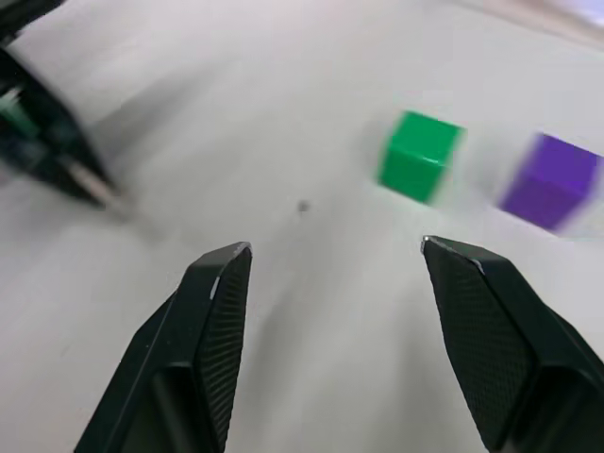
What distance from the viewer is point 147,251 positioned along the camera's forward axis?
16.1cm

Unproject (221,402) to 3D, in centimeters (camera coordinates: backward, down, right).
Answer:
(-6.8, 3.3, -1.5)

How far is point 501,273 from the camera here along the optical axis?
0.071 metres

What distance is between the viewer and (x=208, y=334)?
6.2 cm

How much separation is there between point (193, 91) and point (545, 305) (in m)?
0.214

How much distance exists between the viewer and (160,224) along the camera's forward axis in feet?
0.556

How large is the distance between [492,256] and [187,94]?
198 millimetres

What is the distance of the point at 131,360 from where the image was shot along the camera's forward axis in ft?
0.202

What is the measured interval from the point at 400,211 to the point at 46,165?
0.151m

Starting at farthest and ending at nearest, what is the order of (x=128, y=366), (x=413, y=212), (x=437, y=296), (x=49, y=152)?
(x=413, y=212) > (x=49, y=152) > (x=437, y=296) > (x=128, y=366)

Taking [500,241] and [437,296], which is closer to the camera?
[437,296]

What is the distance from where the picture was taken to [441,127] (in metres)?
0.166

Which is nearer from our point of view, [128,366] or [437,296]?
[128,366]

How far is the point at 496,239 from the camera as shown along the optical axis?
0.548ft

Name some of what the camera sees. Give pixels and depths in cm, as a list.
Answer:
- dark green block (419, 156): 15.9 cm

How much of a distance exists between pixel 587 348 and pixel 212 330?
0.209 ft

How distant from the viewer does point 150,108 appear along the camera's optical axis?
8.41 inches

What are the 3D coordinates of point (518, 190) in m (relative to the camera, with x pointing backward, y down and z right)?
(-0.162, -0.015, 0.096)
